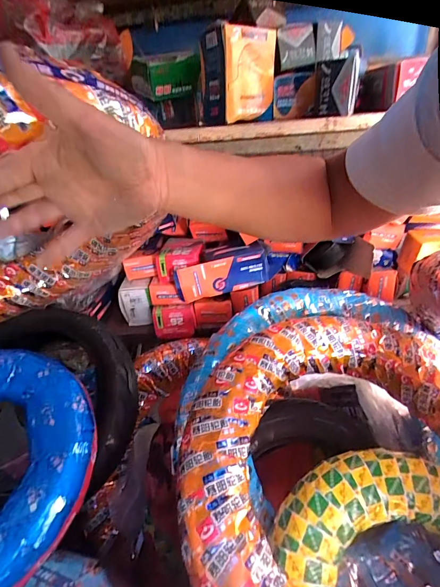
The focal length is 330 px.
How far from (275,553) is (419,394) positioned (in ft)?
0.92

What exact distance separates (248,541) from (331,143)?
523 mm

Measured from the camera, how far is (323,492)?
0.42 metres

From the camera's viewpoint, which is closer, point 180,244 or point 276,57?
point 276,57

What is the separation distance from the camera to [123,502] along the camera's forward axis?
22.83 inches

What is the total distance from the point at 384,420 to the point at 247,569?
0.33 m

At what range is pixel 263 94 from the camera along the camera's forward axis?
1.656 ft

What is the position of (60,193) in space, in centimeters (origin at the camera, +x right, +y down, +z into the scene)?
(-13.0, -8.1, 26.8)

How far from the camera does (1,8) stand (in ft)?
1.31

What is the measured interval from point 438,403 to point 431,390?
0.73 inches

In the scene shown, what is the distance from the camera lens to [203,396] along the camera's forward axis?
17.38 inches

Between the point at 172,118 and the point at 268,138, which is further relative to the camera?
the point at 172,118

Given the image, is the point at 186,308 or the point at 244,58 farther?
the point at 186,308

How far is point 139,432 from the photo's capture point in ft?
2.28

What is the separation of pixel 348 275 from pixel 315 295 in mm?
141

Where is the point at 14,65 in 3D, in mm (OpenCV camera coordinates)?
(-119, -132, 191)

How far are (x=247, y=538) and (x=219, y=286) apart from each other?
0.41 metres

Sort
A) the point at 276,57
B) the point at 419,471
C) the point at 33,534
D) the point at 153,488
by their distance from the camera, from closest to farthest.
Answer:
the point at 33,534 < the point at 419,471 < the point at 276,57 < the point at 153,488

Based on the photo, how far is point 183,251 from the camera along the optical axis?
65.6 cm

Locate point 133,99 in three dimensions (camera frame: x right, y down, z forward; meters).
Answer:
(-0.084, -0.188, 0.320)

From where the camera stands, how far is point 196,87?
58.7 cm

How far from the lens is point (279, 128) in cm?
48.6

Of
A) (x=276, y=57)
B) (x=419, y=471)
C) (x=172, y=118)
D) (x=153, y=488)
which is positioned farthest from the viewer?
(x=172, y=118)
